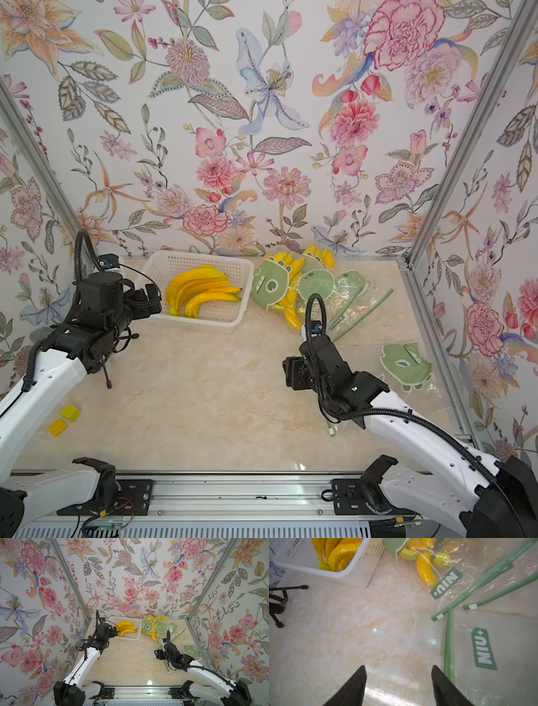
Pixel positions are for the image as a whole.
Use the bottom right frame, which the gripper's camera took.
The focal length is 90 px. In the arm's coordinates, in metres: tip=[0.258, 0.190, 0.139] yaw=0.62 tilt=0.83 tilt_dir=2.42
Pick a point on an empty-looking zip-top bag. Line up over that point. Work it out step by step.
Empty-looking zip-top bag: pixel (494, 654)
Spot straight below the gripper: (415, 661)
Error right in the picture ≈ 0.158 m
Error up in the picture ≈ 0.015 m
Picture right, in the arm's axes = (cos(yaw), sin(yaw)) = (cos(0.62), sin(0.62)) = (0.814, 0.581)
Picture up, in the arm's axes = (-sin(yaw), cos(yaw)) = (-0.581, 0.814)
Move = error right × picture right + error up × picture up = 0.158 × (0.814, 0.581) + 0.015 × (-0.581, 0.814) = (0.120, 0.104) m
New position = tip + move = (0.258, 0.190) + (0.120, 0.104) = (0.378, 0.294) m
Length of the move = √(0.120² + 0.104²) = 0.159 m
Lined up already (within 0.02 m)? 0.159 ≥ 0.02, so no
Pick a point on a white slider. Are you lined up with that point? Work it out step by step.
White slider: pixel (440, 616)
Spot straight below the gripper: (415, 661)
Error right in the picture ≈ 0.066 m
Error up in the picture ≈ 0.096 m
Picture right, in the arm's axes = (cos(yaw), sin(yaw)) = (cos(0.62), sin(0.62)) = (0.814, 0.581)
Picture up, in the arm's axes = (-sin(yaw), cos(yaw)) = (-0.581, 0.814)
Move = error right × picture right + error up × picture up = 0.066 × (0.814, 0.581) + 0.096 × (-0.581, 0.814) = (-0.002, 0.116) m
New position = tip + move = (0.258, 0.190) + (-0.002, 0.116) = (0.256, 0.306) m
Length of the move = √((-0.002)² + 0.116²) = 0.116 m
Lined up (within 0.02 m)? 0.116 ≥ 0.02, so no
